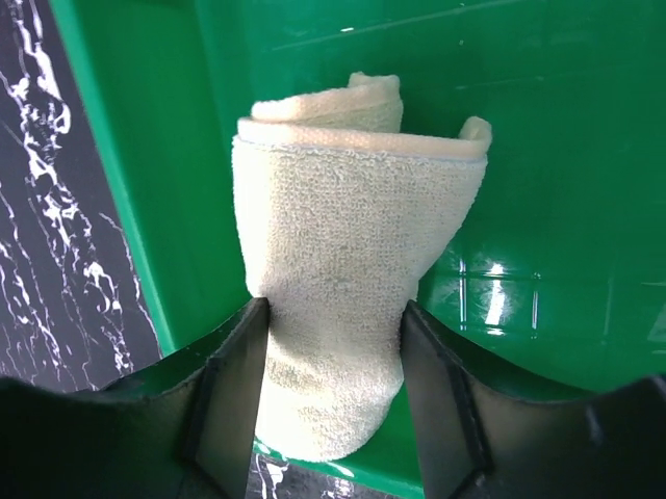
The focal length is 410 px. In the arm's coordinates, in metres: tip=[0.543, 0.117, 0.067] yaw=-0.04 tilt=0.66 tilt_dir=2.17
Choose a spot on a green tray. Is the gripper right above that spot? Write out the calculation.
Green tray: at (552, 272)
Going straight down, the gripper lands at: (332, 307)
Gap right in the image ≈ 0.073 m
Gap up in the image ≈ 0.007 m
Image right, in the arm's axes = (cos(yaw), sin(yaw)) = (cos(-0.04), sin(-0.04)) = (0.999, -0.040)
Image up, in the arm's axes = (-sin(yaw), cos(yaw)) = (0.040, 0.999)
Move = gap right × image right + gap up × image up = 0.073 × (0.999, -0.040) + 0.007 × (0.040, 0.999) = (0.073, 0.004) m
Goal = tip + move = (0.543, 0.117) + (0.073, 0.004) = (0.616, 0.121) m
Distance to move = √(0.073² + 0.004²) = 0.073 m
Lined up (within 0.02 m)? 0.073 ≥ 0.02, so no
